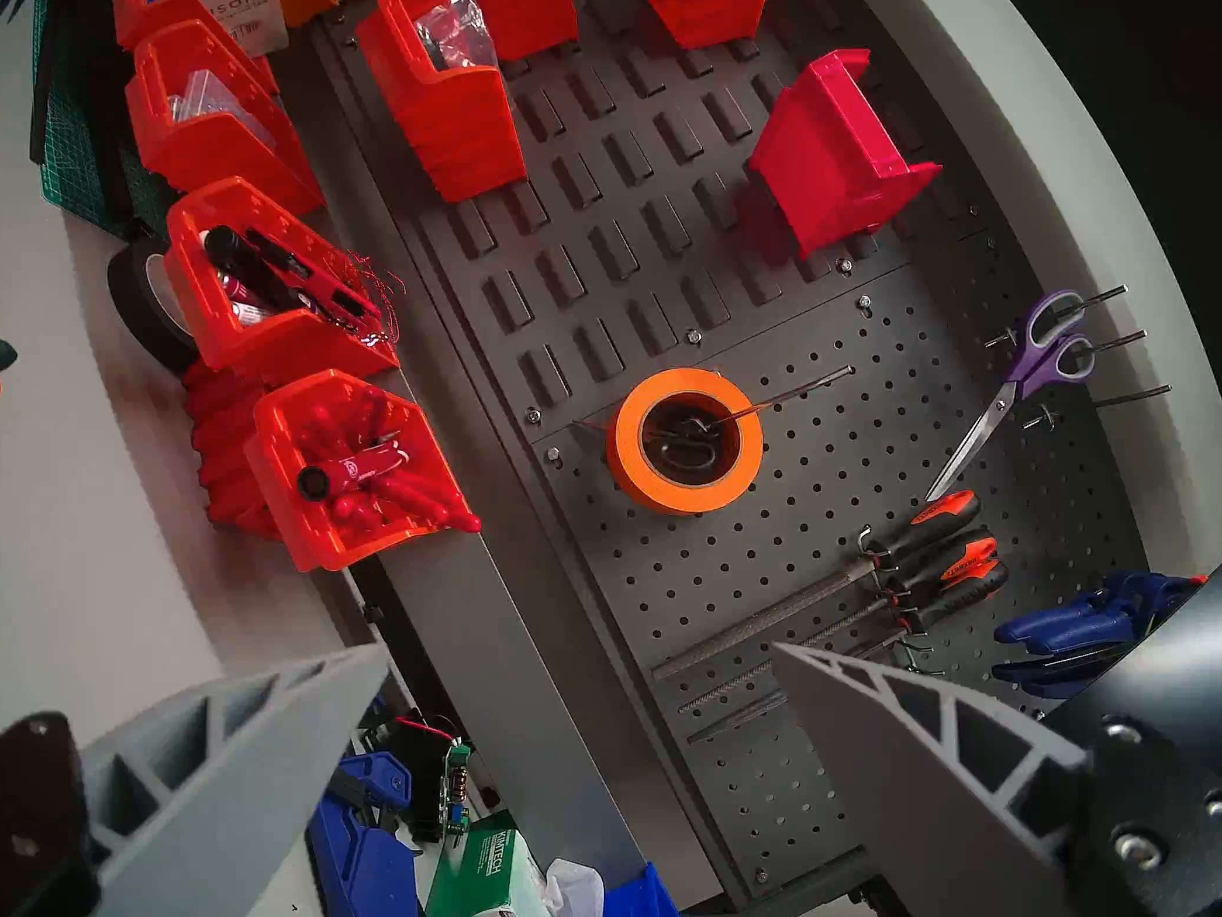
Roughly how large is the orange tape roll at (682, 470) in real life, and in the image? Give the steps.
Physical span ≈ 12.4 cm
Edges: (607, 441), (762, 441)
Span in the image = 762 - 607 = 155 px
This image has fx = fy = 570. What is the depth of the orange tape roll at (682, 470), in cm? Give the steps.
Distance from the camera = focal length * physical span / span in the image = 570 * 12.4 / 155 = 45.6 cm
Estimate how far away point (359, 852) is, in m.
0.32
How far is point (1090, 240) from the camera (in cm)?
57.6
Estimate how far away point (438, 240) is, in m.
0.48
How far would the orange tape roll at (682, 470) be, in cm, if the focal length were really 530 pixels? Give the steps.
Distance from the camera = focal length * physical span / span in the image = 530 * 12.4 / 155 = 42.4 cm
